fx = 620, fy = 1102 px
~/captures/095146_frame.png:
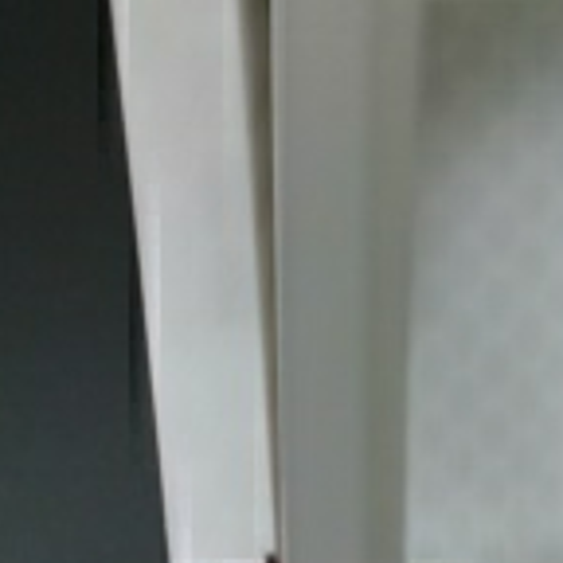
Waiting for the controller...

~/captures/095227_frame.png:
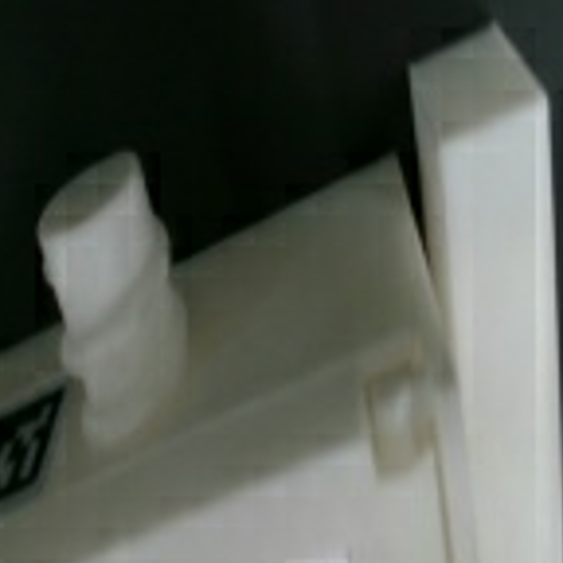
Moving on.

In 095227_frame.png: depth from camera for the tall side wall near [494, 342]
approx. 12.9 cm
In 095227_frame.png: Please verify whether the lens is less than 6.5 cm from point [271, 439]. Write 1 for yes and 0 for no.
0
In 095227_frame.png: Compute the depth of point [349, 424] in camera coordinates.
approx. 10.4 cm
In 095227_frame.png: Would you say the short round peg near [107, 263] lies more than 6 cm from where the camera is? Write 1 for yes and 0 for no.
1
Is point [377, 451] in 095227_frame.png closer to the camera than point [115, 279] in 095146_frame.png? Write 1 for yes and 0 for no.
1
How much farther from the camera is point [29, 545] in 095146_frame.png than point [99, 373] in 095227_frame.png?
3.9 cm
